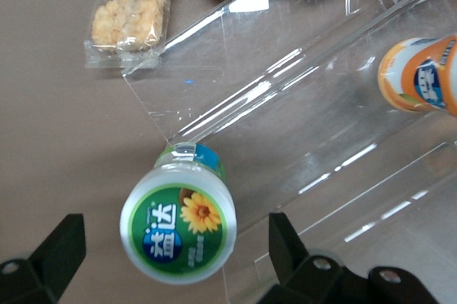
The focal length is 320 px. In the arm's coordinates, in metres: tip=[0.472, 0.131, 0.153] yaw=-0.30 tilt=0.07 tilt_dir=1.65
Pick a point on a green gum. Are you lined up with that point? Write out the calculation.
Green gum: pixel (177, 223)
Where the gripper would land: (179, 216)
Gap right in the picture ≈ 0.000 m
Gap up in the picture ≈ 0.001 m
Picture right, in the arm's axes = (cos(yaw), sin(yaw)) = (cos(-0.30), sin(-0.30)) = (0.955, -0.296)
Picture up, in the arm's axes = (-sin(yaw), cos(yaw)) = (0.296, 0.955)
Move = gap right × picture right + gap up × picture up = 0.000 × (0.955, -0.296) + 0.001 × (0.296, 0.955) = (0.000, 0.001) m
New position = tip + move = (0.472, 0.131) + (0.000, 0.001) = (0.472, 0.132) m
Length of the move = √(0.000² + 0.001²) = 0.001 m
Lined up (within 0.02 m)? 0.001 < 0.02, so yes
